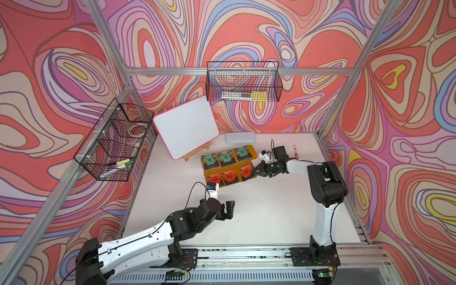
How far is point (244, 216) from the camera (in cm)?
86.5
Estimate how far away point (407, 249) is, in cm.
65.9
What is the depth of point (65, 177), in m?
0.584
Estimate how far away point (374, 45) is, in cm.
79.9
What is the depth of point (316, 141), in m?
1.197
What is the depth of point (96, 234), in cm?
73.5
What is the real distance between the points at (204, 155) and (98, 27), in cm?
71.5
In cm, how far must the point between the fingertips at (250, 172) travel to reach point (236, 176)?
8.8
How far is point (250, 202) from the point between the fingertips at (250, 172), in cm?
16.5
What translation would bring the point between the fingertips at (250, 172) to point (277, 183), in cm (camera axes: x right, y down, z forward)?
15.3, 6.4, 0.8
